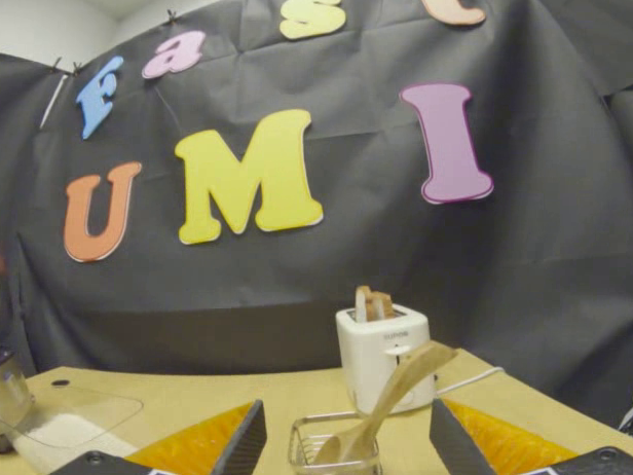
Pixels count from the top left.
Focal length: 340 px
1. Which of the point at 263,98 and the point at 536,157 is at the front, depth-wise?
The nearer one is the point at 536,157.
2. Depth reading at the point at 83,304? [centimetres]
Its depth is about 79.1 cm.
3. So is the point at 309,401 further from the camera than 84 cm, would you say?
no
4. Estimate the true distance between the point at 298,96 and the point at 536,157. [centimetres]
I get 57.7 cm.
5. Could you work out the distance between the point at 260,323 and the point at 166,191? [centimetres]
44.4 cm
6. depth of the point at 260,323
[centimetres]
Estimated at 70.5 cm.
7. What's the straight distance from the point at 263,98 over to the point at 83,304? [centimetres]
Roughly 80.6 cm.
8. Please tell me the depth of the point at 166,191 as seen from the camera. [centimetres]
Roughly 80.2 cm from the viewpoint.
